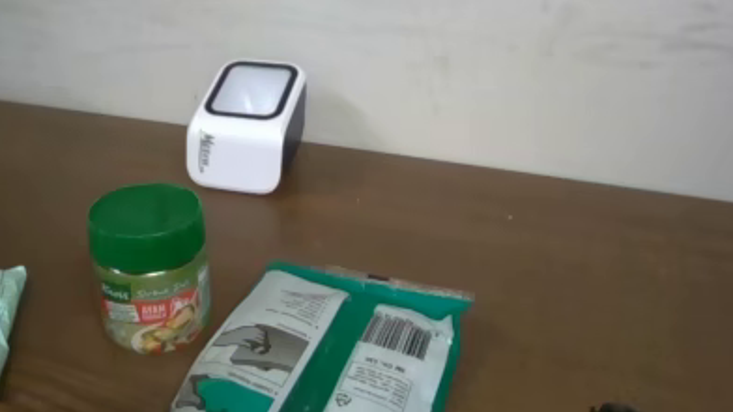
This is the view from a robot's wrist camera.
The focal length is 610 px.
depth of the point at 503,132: 0.61m
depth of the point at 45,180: 0.54m
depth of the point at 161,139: 0.64m
